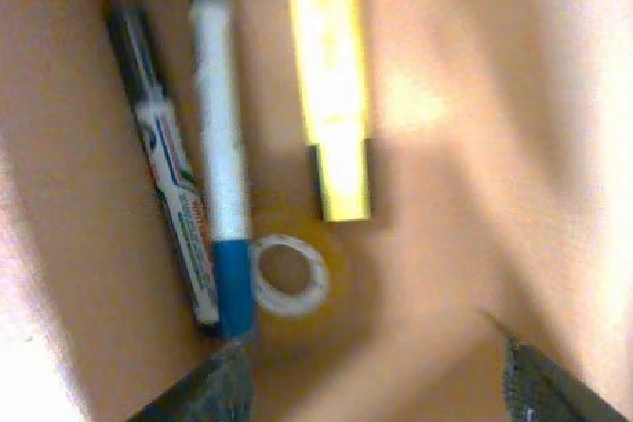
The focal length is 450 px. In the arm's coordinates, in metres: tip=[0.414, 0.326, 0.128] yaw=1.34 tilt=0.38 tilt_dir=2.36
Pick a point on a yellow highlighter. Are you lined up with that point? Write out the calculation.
Yellow highlighter: pixel (326, 21)
Spot straight below the gripper: (329, 244)
Offset right in the image: about -0.003 m
Offset up in the image: about 0.103 m
Image right, in the arm's axes = (cos(yaw), sin(yaw)) = (cos(1.34), sin(1.34)) = (0.229, 0.973)
Image up, in the arm's axes = (-sin(yaw), cos(yaw)) = (-0.973, 0.229)
Move = offset right * image right + offset up * image up = -0.003 * (0.229, 0.973) + 0.103 * (-0.973, 0.229) = (-0.101, 0.021) m
Target = tip + move = (0.414, 0.326) + (-0.101, 0.021) = (0.313, 0.347) m
Length of the move = sqrt((-0.101)^2 + 0.021^2) = 0.103 m
Lined up (within 0.02 m)? 0.103 >= 0.02, so no
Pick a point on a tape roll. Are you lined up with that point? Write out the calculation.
Tape roll: pixel (298, 315)
Spot straight below the gripper: (329, 244)
Offset right in the image: about -0.016 m
Offset up in the image: about -0.034 m
Image right, in the arm's axes = (cos(yaw), sin(yaw)) = (cos(1.34), sin(1.34)) = (0.229, 0.973)
Image up, in the arm's axes = (-sin(yaw), cos(yaw)) = (-0.973, 0.229)
Move = offset right * image right + offset up * image up = -0.016 * (0.229, 0.973) + (-0.034) * (-0.973, 0.229) = (0.029, -0.023) m
Target = tip + move = (0.414, 0.326) + (0.029, -0.023) = (0.443, 0.303) m
Length of the move = sqrt(0.029^2 + (-0.023)^2) = 0.037 m
Lined up (within 0.02 m)? 0.037 >= 0.02, so no
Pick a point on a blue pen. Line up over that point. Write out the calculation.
Blue pen: pixel (210, 3)
Spot straight below the gripper: (329, 244)
Offset right in the image: about -0.053 m
Offset up in the image: about 0.110 m
Image right, in the arm's axes = (cos(yaw), sin(yaw)) = (cos(1.34), sin(1.34)) = (0.229, 0.973)
Image up, in the arm's axes = (-sin(yaw), cos(yaw)) = (-0.973, 0.229)
Move = offset right * image right + offset up * image up = -0.053 * (0.229, 0.973) + 0.110 * (-0.973, 0.229) = (-0.119, -0.026) m
Target = tip + move = (0.414, 0.326) + (-0.119, -0.026) = (0.295, 0.300) m
Length of the move = sqrt((-0.119)^2 + (-0.026)^2) = 0.122 m
Lined up before moving (within 0.02 m)? 0.122 >= 0.02, so no
